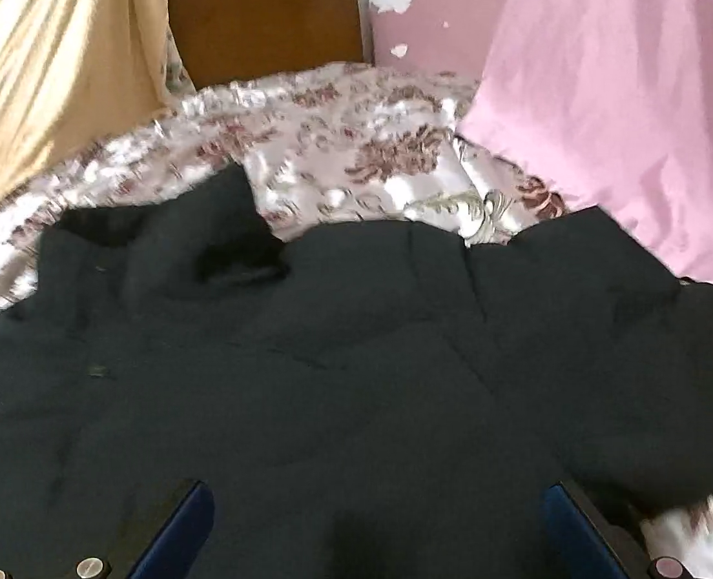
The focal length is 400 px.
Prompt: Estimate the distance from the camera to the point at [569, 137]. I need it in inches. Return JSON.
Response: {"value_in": 20.2}

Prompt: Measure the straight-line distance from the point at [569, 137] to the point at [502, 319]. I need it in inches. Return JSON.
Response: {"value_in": 18.0}

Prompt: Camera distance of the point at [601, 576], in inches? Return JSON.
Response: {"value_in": 2.2}

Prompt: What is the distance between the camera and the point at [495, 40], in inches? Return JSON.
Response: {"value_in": 24.1}

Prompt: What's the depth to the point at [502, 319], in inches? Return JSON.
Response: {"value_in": 8.6}

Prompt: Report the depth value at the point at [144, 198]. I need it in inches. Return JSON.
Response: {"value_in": 20.1}

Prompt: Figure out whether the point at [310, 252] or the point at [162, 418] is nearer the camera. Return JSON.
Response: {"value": "point at [162, 418]"}

